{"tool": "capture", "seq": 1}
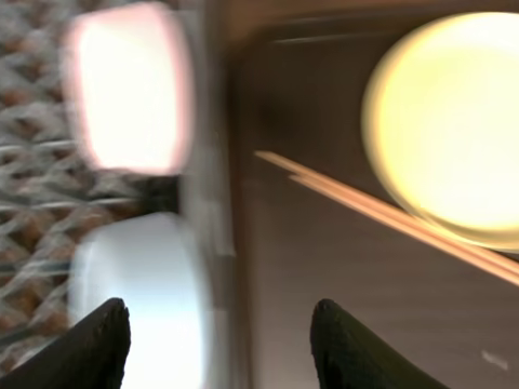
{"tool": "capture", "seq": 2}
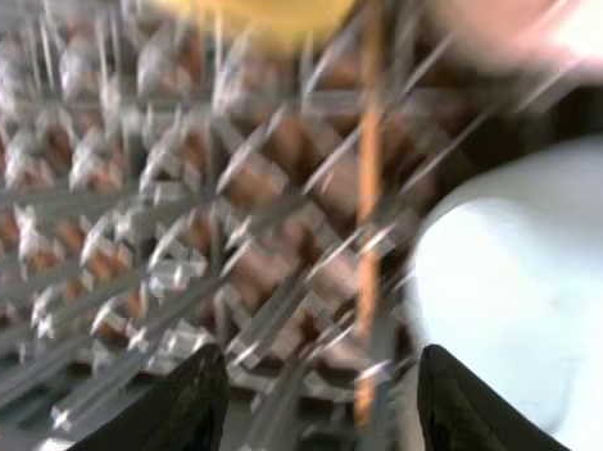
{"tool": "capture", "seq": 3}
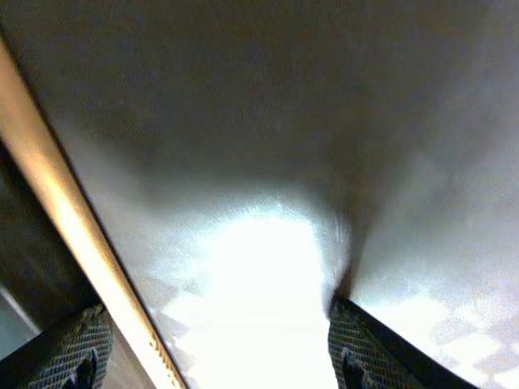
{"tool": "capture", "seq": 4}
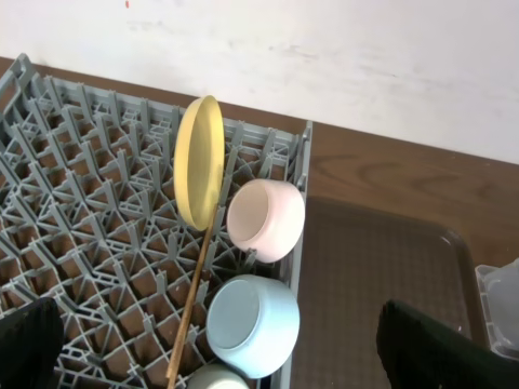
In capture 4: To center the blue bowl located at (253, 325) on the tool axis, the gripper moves 4.2cm to the right and 22.1cm down.
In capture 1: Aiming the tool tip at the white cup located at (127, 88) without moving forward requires 4.8cm to the left and 4.0cm up.
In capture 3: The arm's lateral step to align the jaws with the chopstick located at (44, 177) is 3.4cm to the left.
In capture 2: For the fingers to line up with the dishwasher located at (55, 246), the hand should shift 18.3cm to the left.
